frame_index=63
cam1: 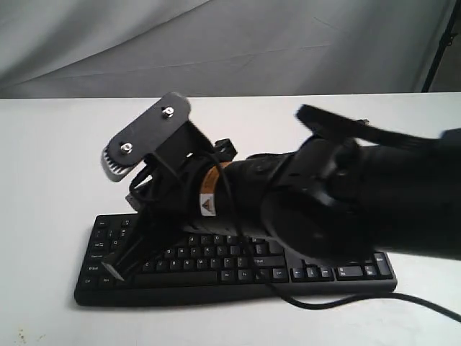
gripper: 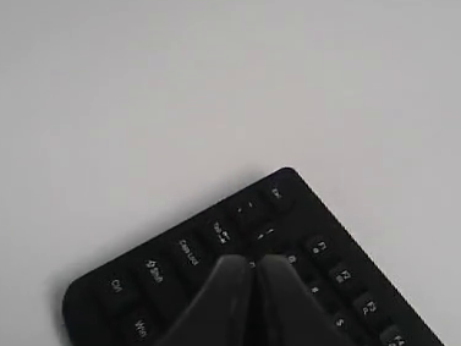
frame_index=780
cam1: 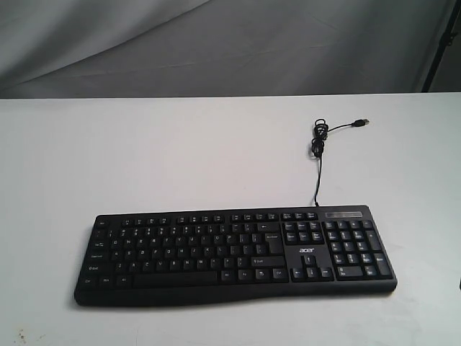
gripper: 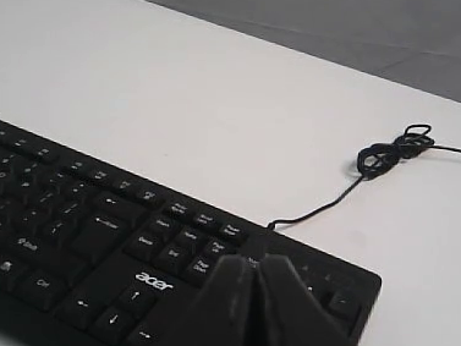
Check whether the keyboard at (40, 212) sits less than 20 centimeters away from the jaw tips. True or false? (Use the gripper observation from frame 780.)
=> False
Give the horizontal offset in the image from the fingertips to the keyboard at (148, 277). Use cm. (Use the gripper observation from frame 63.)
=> Left: 4.7 centimeters
